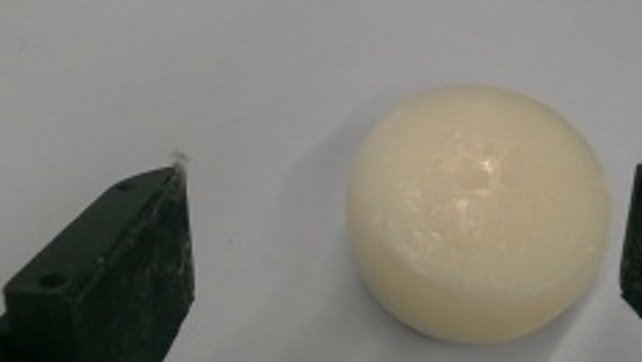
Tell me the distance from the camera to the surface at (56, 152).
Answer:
The camera sees the surface at (56, 152) at a depth of 19.2 centimetres.
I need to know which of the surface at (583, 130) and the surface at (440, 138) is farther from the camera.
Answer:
Of the pair the surface at (583, 130) and the surface at (440, 138), the one farther out is the surface at (583, 130).
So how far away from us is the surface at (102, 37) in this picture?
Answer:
Measured from the camera, the surface at (102, 37) is 21.5 centimetres away.
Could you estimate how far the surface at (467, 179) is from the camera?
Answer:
The surface at (467, 179) lies at roughly 14.2 centimetres from the camera.
